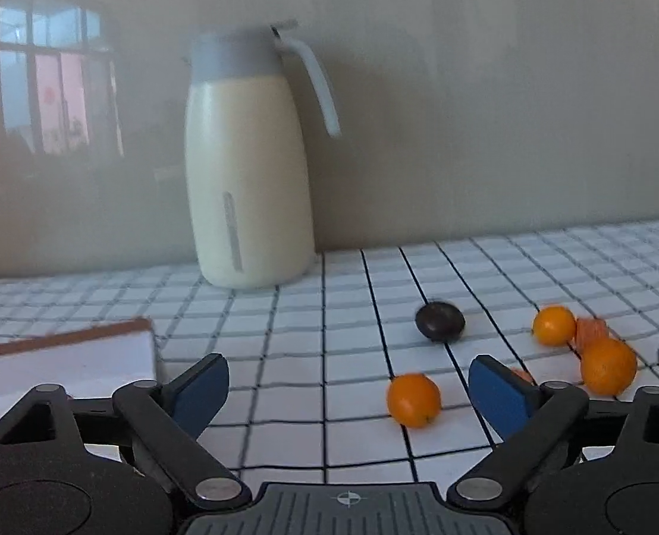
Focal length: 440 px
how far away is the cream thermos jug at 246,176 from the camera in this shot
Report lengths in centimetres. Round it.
42
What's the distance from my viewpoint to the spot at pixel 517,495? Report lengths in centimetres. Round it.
6
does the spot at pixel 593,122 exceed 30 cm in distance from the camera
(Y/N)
Y
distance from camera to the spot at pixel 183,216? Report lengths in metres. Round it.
0.55
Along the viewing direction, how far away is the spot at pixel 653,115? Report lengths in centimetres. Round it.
51
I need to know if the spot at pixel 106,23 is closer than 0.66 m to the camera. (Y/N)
Y
